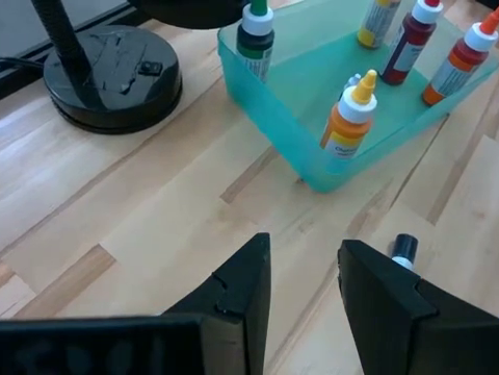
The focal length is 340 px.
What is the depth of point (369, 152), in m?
0.291
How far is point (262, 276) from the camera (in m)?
0.076
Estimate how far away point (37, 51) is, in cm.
33.7
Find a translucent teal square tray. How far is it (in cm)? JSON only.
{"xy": [286, 115], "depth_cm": 28.7}
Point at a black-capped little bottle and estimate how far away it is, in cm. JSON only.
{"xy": [403, 248], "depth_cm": 29.0}
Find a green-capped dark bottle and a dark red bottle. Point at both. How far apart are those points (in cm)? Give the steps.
Green-capped dark bottle: pixel (254, 33), depth ≈ 29.6 cm
Dark red bottle: pixel (412, 42), depth ≈ 36.0 cm
Difference in the image plane ≈ 16.7 cm
Depth difference = 36.0 - 29.6 = 6.4 cm
Total distance = √(difference in the image plane² + depth difference²) = √(16.7² + 6.4²) = 17.9 cm
